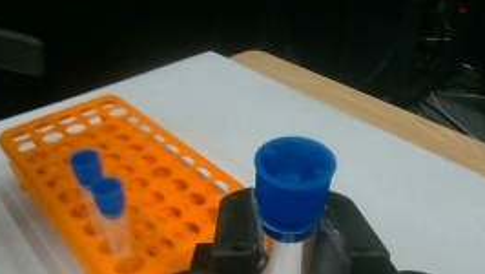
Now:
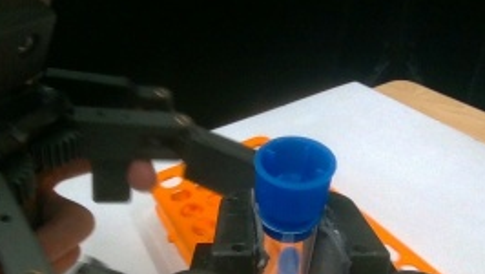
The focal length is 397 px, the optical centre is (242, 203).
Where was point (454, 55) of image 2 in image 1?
[322, 35]
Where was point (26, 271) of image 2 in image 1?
out of view
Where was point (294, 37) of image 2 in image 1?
[174, 18]
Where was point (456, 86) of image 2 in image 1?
[327, 64]
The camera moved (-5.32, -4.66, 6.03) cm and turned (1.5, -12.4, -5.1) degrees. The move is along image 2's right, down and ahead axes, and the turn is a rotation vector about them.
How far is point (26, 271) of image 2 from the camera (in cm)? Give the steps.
Same point in image 1: out of view, so can't triangulate
Estimated depth ≈ 11.2 cm
